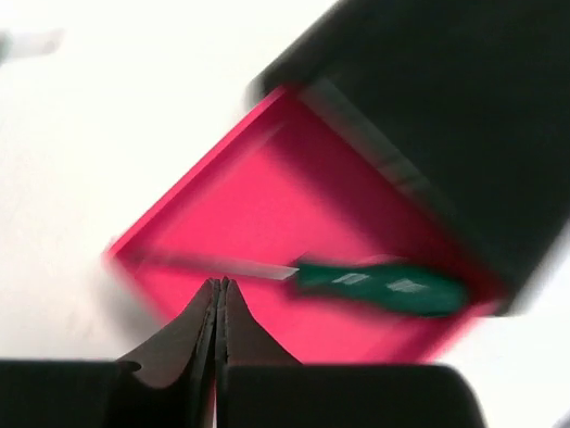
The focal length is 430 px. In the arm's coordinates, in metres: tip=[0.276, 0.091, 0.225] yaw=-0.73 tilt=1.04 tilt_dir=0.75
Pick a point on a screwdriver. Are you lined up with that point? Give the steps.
Screwdriver: pixel (399, 287)
Spot straight below the gripper: (193, 298)
Offset right in the picture ≈ 0.111 m
Offset up in the picture ≈ 0.005 m
Picture right, in the arm's axes = (cos(yaw), sin(yaw)) = (cos(-0.73), sin(-0.73)) = (0.745, -0.667)
Picture up, in the arm's axes = (-sin(yaw), cos(yaw)) = (0.667, 0.745)
Move = offset right × picture right + offset up × picture up = 0.111 × (0.745, -0.667) + 0.005 × (0.667, 0.745) = (0.086, -0.070) m
Goal = tip + move = (0.276, 0.091) + (0.086, -0.070) = (0.362, 0.021) m
Distance to move = √(0.086² + (-0.070)²) = 0.111 m
Lined up (within 0.02 m)? 0.111 ≥ 0.02, so no
